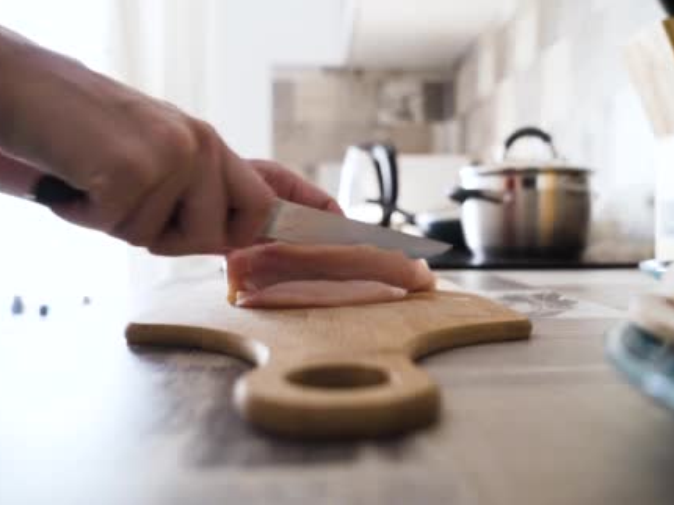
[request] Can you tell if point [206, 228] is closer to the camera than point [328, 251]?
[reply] yes
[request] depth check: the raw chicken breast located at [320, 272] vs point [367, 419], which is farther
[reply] the raw chicken breast located at [320, 272]
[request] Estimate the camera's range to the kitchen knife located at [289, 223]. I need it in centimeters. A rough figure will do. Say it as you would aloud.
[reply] sixty-one centimetres
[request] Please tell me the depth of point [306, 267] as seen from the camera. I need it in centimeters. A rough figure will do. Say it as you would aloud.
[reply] sixty-three centimetres
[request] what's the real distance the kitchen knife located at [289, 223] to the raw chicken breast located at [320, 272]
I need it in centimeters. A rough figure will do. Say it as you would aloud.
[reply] four centimetres
